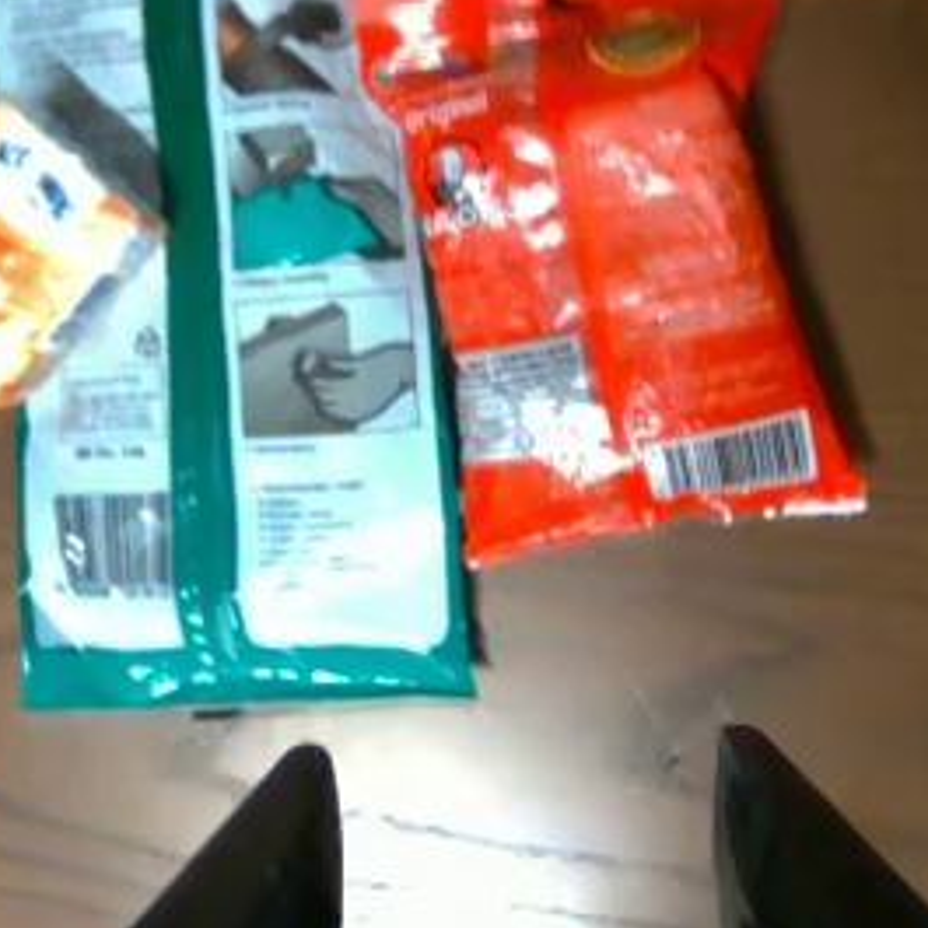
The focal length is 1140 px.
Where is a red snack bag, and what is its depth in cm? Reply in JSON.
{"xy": [583, 250], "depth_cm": 29.3}
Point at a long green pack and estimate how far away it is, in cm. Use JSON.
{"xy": [232, 250], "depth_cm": 31.9}
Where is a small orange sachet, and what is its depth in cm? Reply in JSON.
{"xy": [8, 267], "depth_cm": 30.7}
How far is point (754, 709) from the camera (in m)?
0.33
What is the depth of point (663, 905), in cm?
33.4
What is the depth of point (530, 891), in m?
0.34
